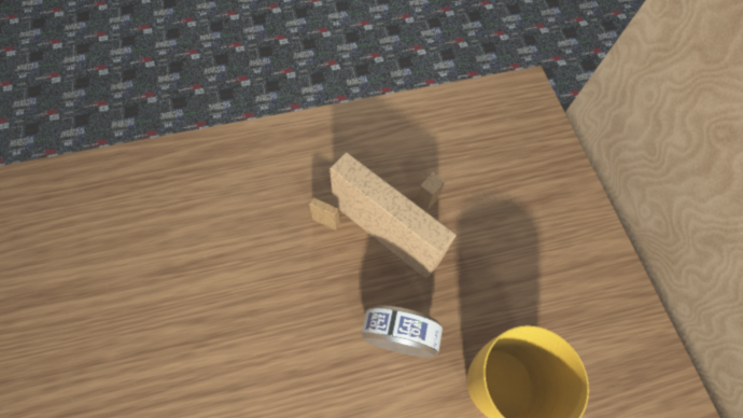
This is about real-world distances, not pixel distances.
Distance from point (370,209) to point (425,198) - 9 cm
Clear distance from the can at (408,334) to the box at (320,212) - 12 cm
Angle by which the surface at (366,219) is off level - 90°
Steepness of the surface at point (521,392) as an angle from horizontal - 0°
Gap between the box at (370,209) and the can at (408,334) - 6 cm
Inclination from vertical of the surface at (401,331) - 86°
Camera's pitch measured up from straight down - 25°
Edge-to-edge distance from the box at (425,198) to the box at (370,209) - 5 cm
